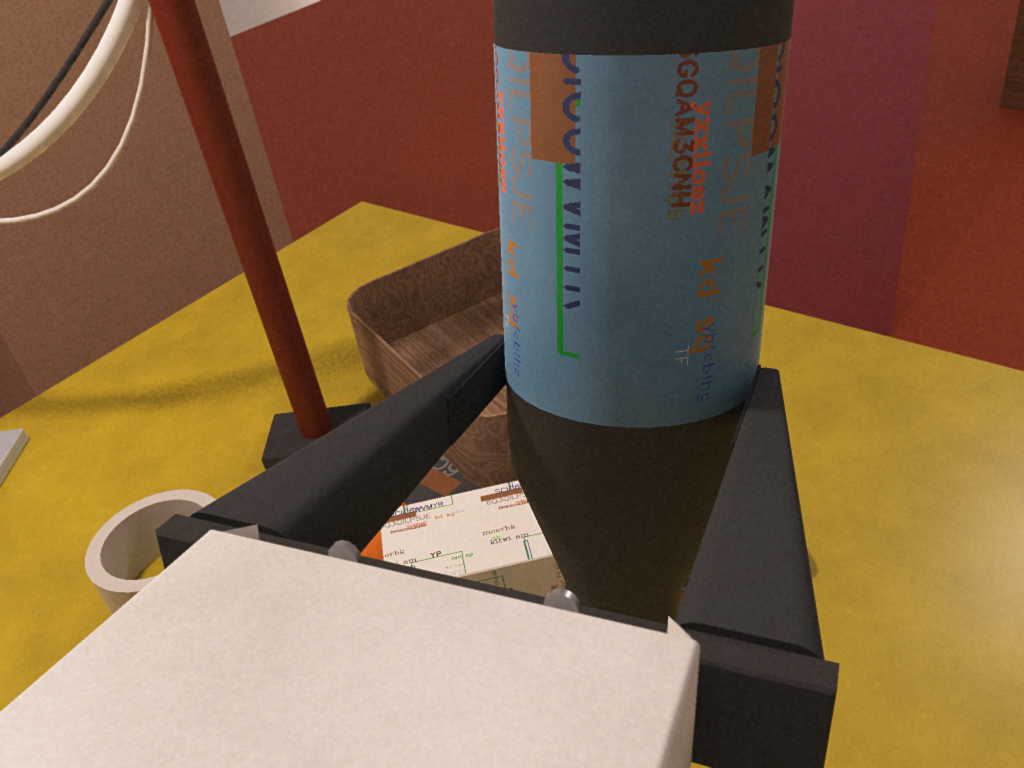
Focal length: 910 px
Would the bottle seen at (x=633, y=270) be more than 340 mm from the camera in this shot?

no

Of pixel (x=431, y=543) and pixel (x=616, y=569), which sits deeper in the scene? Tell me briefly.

Pixel (x=431, y=543) is the more distant one.

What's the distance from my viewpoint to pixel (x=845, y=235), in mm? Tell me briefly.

Looks like 2064 mm.

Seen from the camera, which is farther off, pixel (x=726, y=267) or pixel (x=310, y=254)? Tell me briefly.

Pixel (x=310, y=254).

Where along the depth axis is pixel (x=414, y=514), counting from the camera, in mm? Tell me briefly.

Estimated at 545 mm.

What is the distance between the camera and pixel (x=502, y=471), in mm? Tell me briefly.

Pixel (x=502, y=471) sits about 690 mm away.

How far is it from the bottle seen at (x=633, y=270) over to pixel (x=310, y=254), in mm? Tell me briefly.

Straight line: 925 mm.

